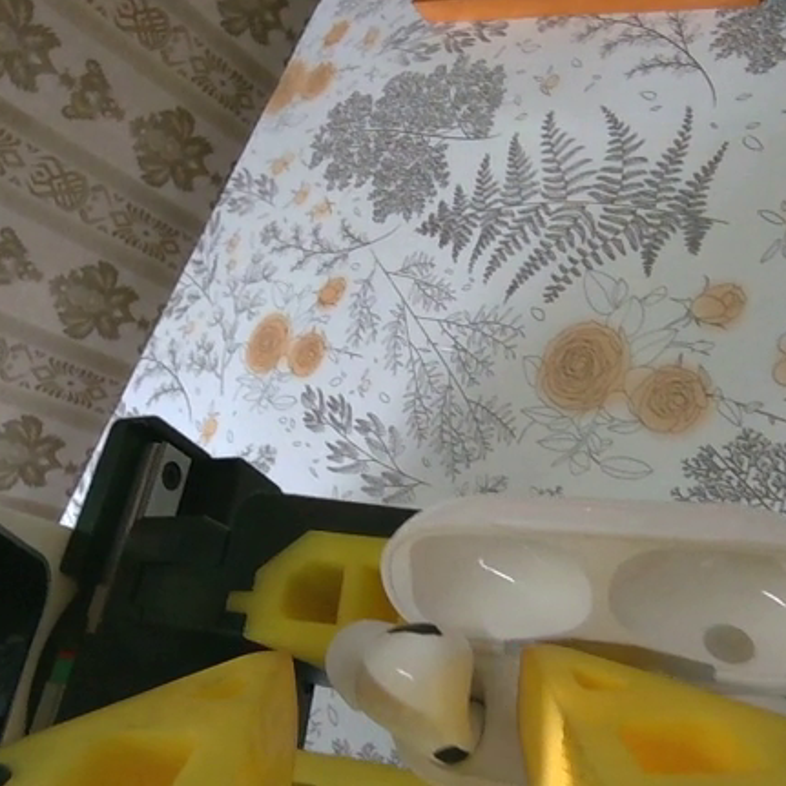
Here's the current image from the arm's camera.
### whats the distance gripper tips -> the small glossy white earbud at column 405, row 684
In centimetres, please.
0.4

